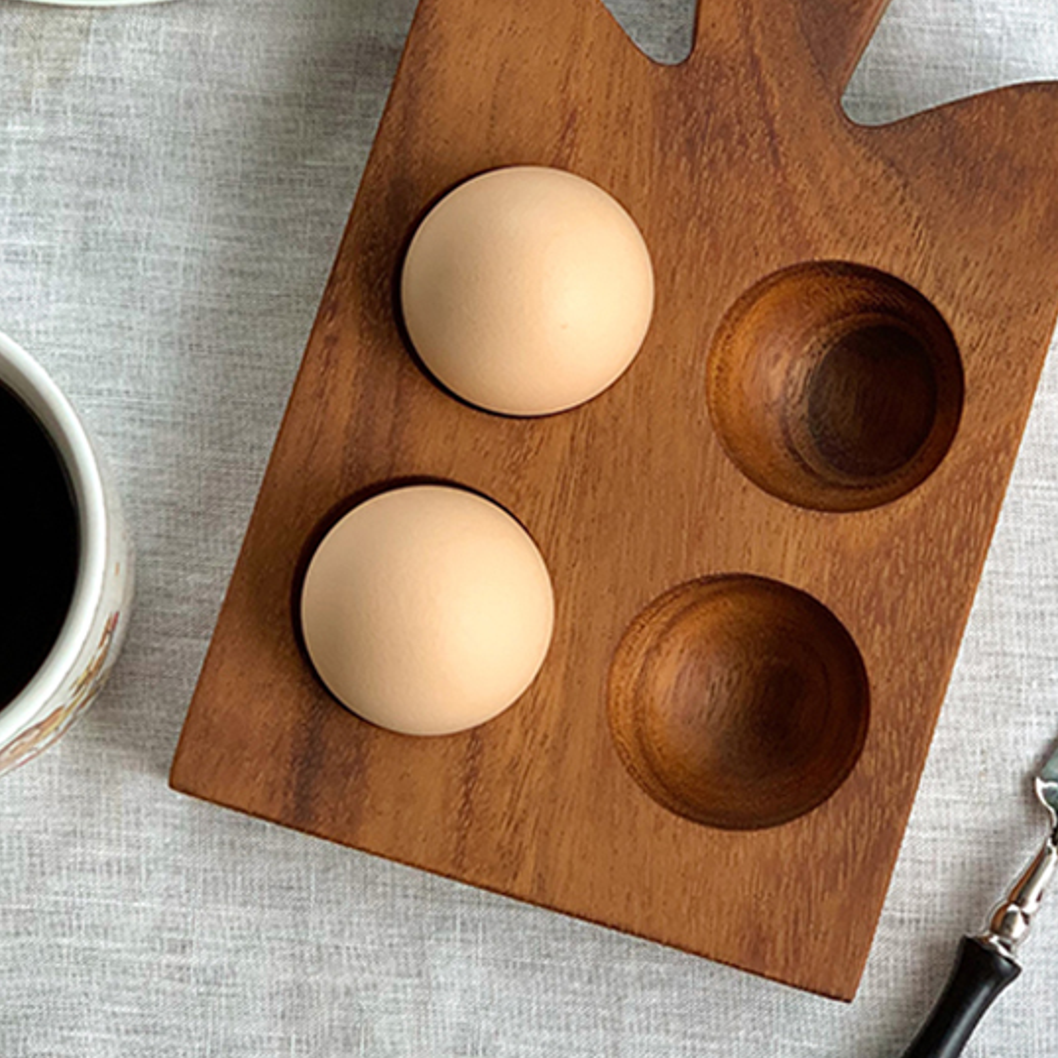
Q1. In the real world, how wide is the brown egg at (528, 290)? In millimeters, please.
A1. about 43 mm

Q2. In the real world, how wide is the beige egg at (427, 610)? In millimeters, please.
A2. about 42 mm

Q3. From this vantage point, how far off is the brown egg at (528, 290)? In millimeters, please.
A3. about 429 mm

Q4. What is the distance between the camera and the wooden egg tray at (693, 461)? In millimeters, please.
A4. about 454 mm

